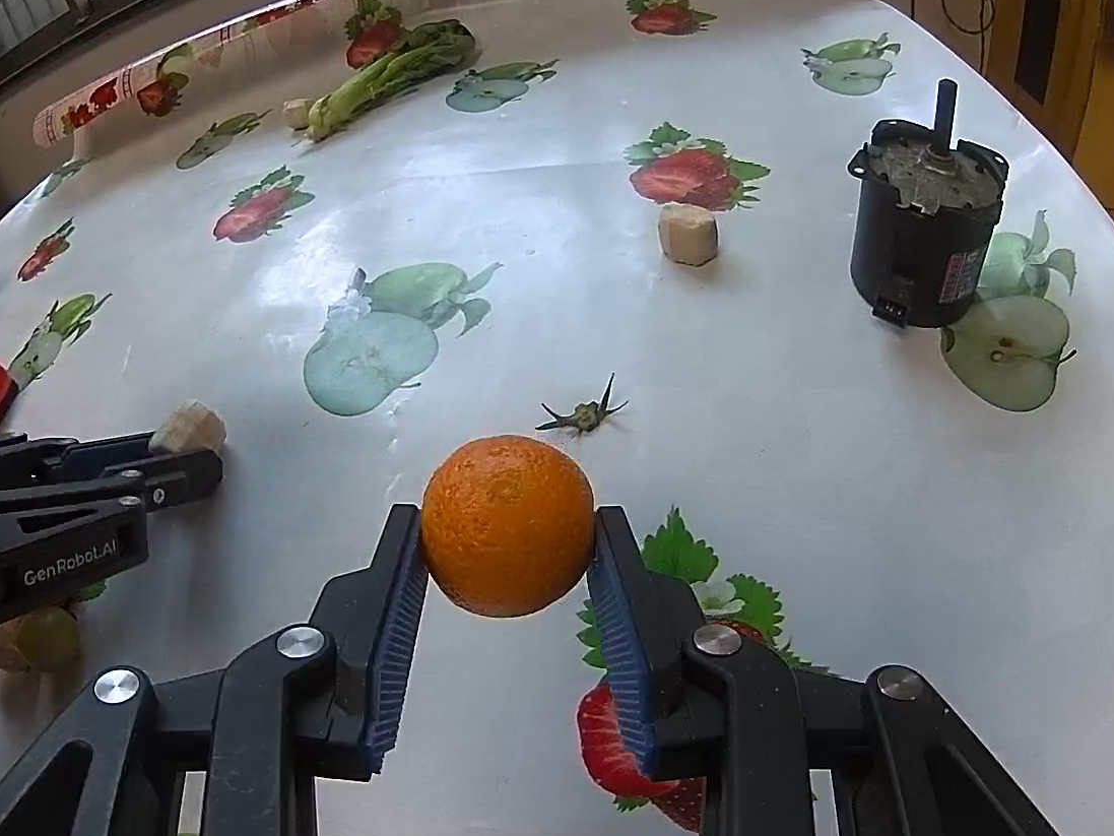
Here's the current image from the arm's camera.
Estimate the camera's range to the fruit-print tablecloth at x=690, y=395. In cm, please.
I'd estimate 21.4 centimeters.

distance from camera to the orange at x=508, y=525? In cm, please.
The camera is 10.2 centimeters from the orange at x=508, y=525.

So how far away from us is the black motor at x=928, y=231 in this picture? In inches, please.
Looks like 7.0 inches.

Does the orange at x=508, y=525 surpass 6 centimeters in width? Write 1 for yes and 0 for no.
0

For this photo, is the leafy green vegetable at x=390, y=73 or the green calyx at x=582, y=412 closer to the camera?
It looks like the green calyx is nearer.

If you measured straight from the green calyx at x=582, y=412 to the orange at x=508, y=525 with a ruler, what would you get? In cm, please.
The distance is about 11.7 centimeters.

